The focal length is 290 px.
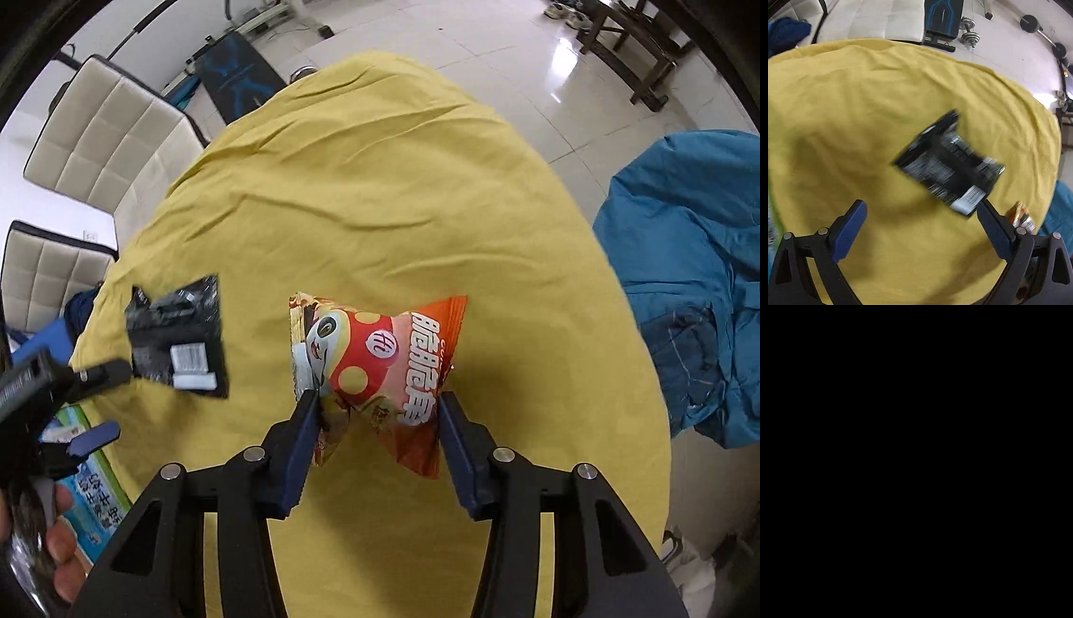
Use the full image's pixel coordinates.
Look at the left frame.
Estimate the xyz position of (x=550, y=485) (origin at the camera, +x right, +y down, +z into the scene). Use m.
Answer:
(0.049, 0.046, 0.062)

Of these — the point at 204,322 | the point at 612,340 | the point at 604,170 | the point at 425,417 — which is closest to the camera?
the point at 425,417

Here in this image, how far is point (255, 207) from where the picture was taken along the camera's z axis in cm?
16.4

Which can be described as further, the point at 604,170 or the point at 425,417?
the point at 604,170

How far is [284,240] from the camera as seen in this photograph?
0.159 m

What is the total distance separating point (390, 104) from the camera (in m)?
0.149

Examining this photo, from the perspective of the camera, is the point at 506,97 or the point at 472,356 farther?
the point at 506,97

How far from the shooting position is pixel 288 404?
16.5 centimetres

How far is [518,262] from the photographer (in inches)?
5.23

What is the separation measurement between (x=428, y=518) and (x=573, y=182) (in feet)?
3.706

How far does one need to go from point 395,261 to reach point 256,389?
11.4 centimetres

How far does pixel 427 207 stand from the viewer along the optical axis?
0.142m

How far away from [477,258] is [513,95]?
3.958 ft

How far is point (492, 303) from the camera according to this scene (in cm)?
13.6

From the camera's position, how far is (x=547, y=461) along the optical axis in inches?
5.30

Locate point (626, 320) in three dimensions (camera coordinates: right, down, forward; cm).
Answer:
(14.9, -0.1, 12.7)

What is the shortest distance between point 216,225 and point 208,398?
122mm

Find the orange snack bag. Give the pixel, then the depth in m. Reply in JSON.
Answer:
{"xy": [380, 361], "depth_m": 0.104}
